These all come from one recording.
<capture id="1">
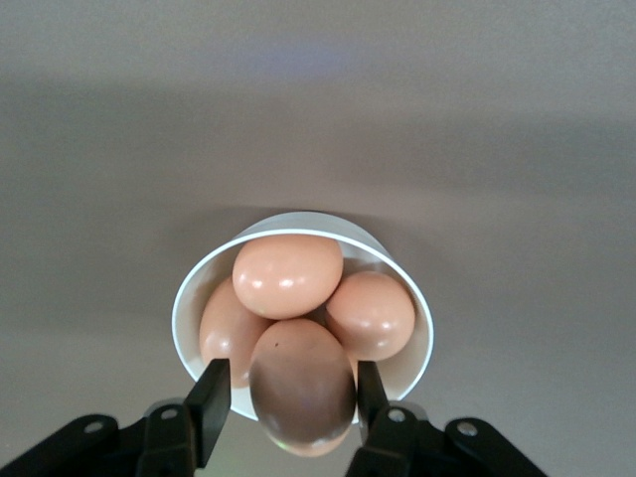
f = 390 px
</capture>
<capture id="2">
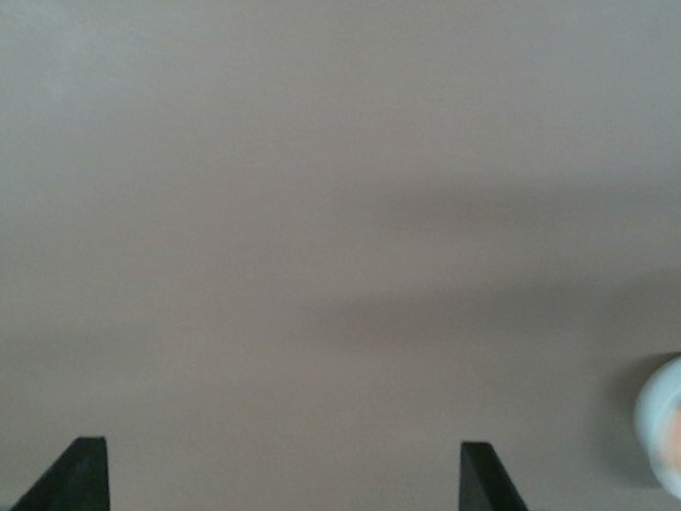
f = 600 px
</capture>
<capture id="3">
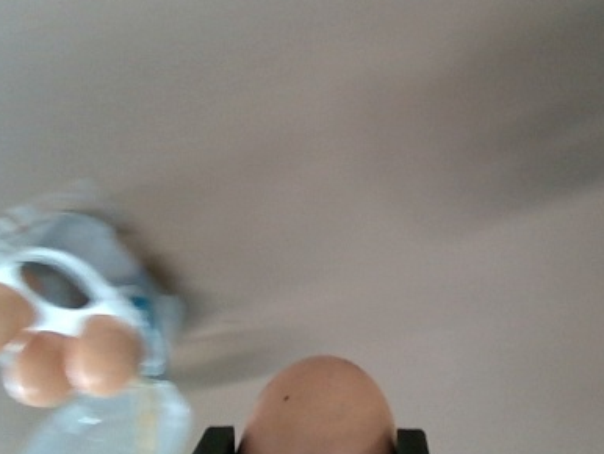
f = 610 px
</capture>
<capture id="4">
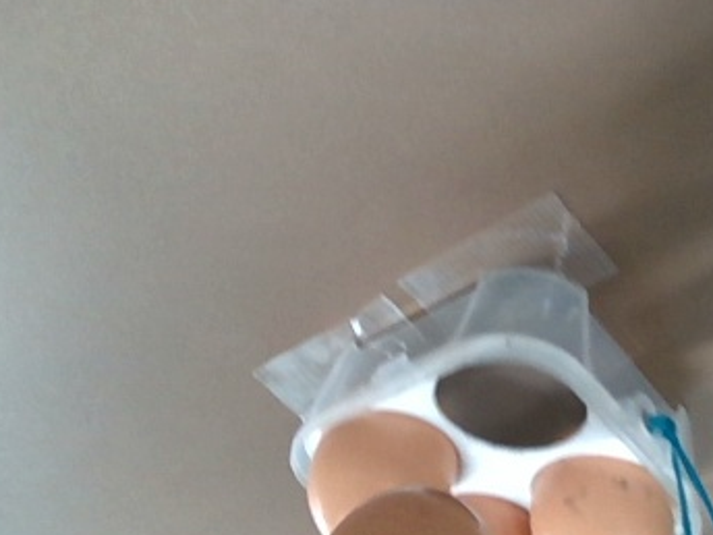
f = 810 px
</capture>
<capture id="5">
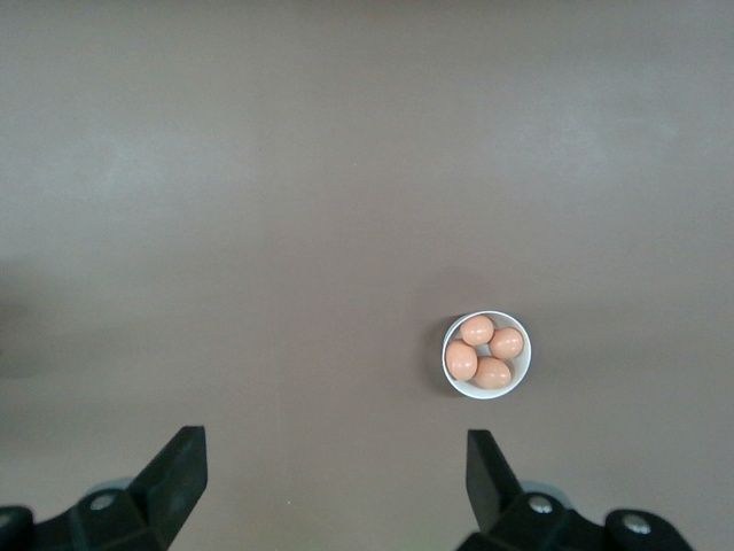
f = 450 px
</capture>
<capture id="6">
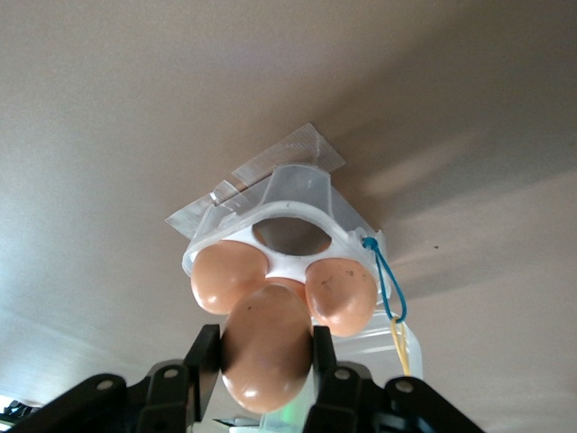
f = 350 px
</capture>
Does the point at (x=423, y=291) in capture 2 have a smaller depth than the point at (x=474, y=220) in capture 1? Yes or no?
No
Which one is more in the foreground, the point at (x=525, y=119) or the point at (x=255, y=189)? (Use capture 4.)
The point at (x=525, y=119)
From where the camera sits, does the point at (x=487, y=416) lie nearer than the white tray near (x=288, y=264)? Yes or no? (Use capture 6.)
No
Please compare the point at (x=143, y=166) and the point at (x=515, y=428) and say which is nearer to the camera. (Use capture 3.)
The point at (x=143, y=166)
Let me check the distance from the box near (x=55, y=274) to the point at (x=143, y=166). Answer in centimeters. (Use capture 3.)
8.3 cm
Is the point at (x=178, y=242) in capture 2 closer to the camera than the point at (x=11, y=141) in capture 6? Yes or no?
No
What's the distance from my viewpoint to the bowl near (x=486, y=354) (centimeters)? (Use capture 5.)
60.0 cm
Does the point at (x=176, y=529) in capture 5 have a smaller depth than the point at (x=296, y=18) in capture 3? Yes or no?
Yes
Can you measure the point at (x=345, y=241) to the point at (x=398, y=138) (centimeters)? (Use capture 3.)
6.7 cm
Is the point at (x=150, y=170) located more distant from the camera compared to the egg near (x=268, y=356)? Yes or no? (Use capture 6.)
Yes
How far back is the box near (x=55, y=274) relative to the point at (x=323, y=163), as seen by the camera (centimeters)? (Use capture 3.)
5.4 cm
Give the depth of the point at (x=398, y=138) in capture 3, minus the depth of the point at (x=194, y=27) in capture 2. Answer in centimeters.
-12.0 cm
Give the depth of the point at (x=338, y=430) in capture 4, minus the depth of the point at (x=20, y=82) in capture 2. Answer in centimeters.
-15.2 cm
